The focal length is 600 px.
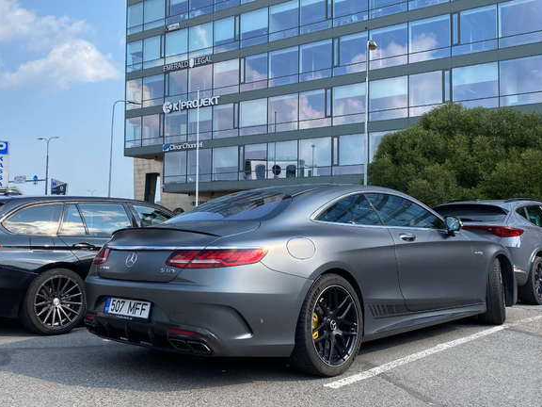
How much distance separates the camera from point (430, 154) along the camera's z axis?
2270 cm

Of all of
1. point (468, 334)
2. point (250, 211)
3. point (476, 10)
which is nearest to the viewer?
point (250, 211)

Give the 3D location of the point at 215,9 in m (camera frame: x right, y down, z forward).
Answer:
(-3.74, -13.13, 40.69)

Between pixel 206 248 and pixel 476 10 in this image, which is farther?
pixel 476 10

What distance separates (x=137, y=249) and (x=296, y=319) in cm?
123

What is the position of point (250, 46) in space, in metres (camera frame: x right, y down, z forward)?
(-1.31, -10.12, 38.65)

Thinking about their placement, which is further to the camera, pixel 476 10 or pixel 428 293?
pixel 476 10

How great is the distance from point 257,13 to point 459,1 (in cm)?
1334

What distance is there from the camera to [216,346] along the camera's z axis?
3.77 meters

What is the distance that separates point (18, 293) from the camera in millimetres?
5903

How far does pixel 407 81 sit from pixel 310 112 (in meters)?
6.33

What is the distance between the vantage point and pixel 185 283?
3.87m

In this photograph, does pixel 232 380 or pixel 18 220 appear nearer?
pixel 232 380

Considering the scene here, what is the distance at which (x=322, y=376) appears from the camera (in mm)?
4186

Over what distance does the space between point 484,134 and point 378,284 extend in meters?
19.3

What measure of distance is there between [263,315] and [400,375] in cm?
118

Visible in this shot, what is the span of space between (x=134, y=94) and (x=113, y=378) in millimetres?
42963

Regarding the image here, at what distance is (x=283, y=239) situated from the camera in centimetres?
409

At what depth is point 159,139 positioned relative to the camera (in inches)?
1734

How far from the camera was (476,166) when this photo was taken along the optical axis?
69.5 feet

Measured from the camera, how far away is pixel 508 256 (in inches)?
257

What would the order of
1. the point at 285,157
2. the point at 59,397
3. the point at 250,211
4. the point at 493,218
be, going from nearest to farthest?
the point at 59,397 → the point at 250,211 → the point at 493,218 → the point at 285,157

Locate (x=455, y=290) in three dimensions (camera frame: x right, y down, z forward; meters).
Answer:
(1.73, 0.82, 5.58)
